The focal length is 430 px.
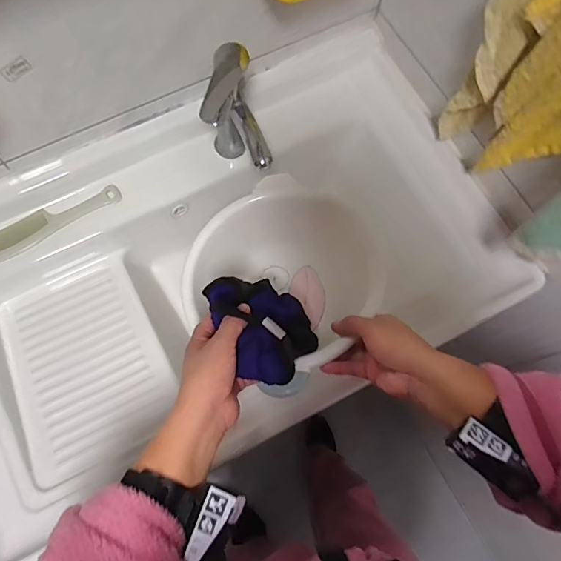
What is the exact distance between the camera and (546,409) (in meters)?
0.354

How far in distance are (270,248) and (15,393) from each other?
0.414 metres

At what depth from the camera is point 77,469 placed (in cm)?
55.1

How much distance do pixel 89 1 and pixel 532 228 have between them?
0.560 m

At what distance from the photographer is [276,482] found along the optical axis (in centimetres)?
125.8

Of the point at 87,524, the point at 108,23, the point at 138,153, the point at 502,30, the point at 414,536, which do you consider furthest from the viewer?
the point at 414,536

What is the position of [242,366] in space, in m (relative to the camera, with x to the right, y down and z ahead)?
(-0.039, 0.088, 0.426)

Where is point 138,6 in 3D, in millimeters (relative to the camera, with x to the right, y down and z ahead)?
(-174, -328, 550)

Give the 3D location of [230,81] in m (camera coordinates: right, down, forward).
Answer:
(-0.061, -0.233, 0.536)

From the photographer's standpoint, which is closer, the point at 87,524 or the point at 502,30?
the point at 87,524

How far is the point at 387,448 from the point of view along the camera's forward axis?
4.358 feet

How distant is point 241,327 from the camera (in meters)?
0.430

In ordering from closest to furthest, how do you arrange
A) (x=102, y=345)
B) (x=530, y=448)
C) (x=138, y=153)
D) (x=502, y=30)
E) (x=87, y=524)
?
(x=87, y=524) < (x=530, y=448) < (x=502, y=30) < (x=102, y=345) < (x=138, y=153)

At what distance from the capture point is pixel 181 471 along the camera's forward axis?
34.2cm

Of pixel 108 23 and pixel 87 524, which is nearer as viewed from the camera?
pixel 87 524

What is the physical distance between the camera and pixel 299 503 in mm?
1244

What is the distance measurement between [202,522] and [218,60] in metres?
0.499

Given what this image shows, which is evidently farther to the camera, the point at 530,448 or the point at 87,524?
the point at 530,448

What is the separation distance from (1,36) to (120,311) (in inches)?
14.16

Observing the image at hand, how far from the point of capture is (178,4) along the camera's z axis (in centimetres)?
57.5

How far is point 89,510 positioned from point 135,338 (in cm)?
33.7

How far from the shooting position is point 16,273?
0.656 meters

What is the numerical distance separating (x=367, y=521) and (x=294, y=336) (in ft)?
1.516
